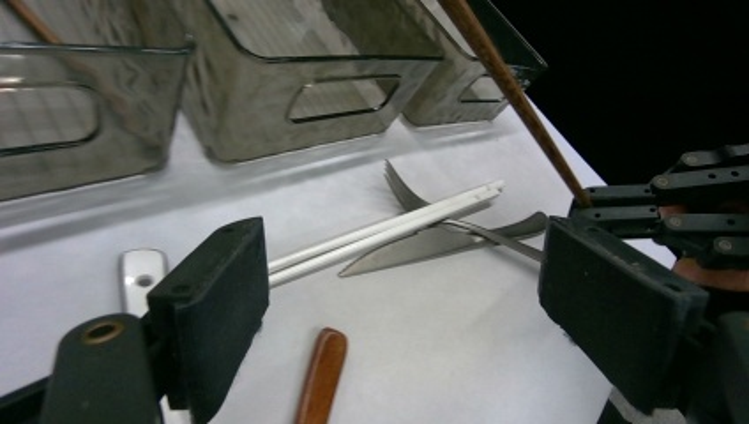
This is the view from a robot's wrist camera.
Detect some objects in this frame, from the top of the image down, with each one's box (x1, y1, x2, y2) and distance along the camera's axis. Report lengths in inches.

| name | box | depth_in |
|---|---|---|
| clear gray plastic bin | [173, 0, 442, 163] | 6.8 |
| clear gray plastic bin | [0, 0, 193, 200] | 5.3 |
| clear gray plastic bin | [399, 0, 548, 125] | 12.5 |
| silver fork | [385, 161, 544, 261] | 10.7 |
| white chopstick | [269, 180, 503, 288] | 8.6 |
| knife | [339, 212, 548, 277] | 10.5 |

